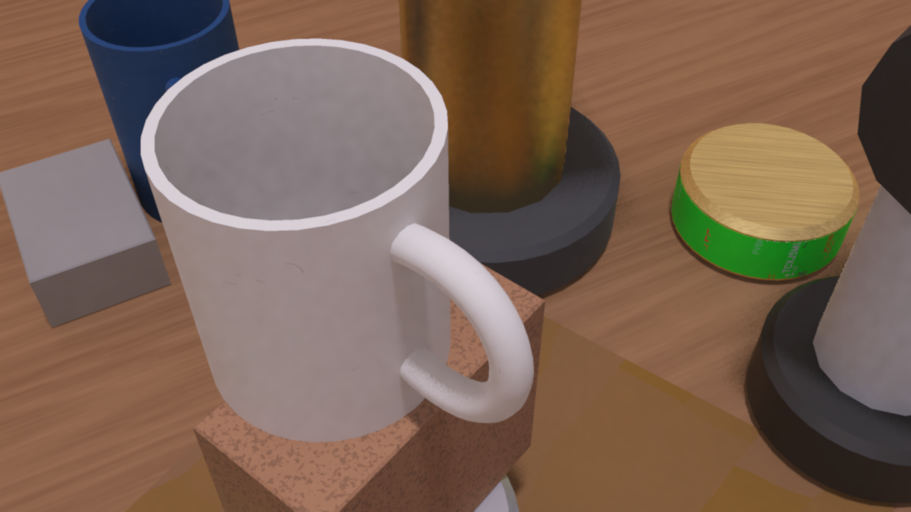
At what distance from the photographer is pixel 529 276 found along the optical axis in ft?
1.386

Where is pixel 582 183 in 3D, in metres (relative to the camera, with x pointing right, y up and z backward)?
(0.061, 0.035, -0.442)

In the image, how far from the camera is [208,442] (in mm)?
249

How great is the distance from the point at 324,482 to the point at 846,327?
0.211m

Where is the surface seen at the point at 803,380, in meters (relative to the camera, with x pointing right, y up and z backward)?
(0.137, -0.049, -0.362)

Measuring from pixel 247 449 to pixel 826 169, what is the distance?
1.069 ft

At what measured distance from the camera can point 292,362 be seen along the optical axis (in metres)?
0.221

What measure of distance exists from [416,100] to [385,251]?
4.6cm

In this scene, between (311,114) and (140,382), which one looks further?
(140,382)

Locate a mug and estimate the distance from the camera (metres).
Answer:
[335,281], 0.202 metres

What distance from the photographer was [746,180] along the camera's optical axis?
1.456 feet

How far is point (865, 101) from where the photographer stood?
271mm

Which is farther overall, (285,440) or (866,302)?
(866,302)

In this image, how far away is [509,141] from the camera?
398 mm

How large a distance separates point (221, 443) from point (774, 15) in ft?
1.638

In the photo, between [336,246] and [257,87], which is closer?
[336,246]

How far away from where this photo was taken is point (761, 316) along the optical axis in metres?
0.431

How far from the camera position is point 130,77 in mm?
407
